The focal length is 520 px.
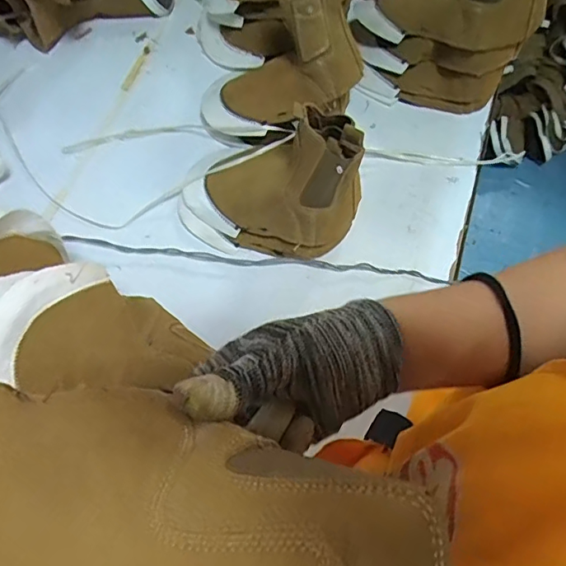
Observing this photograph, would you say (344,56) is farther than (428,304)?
Yes

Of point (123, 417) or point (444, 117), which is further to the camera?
point (444, 117)

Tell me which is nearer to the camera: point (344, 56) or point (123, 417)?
point (123, 417)

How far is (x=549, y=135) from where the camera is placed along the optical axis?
5.909 ft

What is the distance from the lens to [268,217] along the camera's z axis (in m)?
0.682

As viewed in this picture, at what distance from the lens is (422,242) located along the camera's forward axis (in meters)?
0.741

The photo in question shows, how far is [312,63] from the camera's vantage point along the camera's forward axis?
0.687 meters

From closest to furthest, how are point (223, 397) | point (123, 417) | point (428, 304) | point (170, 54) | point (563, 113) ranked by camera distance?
point (123, 417), point (223, 397), point (428, 304), point (170, 54), point (563, 113)

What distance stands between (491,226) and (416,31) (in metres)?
1.019

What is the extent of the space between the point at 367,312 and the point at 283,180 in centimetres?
40.0

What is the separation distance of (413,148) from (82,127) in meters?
0.544

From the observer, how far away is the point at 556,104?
177.1 cm

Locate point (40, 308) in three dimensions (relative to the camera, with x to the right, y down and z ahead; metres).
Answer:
(-0.223, 0.023, 0.478)

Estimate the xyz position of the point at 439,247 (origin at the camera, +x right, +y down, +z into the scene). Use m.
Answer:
(0.220, -0.050, 0.729)

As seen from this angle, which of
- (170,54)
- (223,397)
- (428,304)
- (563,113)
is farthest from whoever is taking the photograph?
(563,113)

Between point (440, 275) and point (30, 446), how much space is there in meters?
0.612

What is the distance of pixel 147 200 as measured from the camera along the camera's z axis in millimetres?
772

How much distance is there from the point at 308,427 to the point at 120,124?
2.311 feet

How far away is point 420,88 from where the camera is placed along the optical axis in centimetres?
81.5

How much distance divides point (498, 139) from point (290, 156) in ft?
3.938

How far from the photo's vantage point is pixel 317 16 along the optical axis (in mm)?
674

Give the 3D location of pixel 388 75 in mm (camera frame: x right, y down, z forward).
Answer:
(169, -333, 829)

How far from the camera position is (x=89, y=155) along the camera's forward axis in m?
0.815
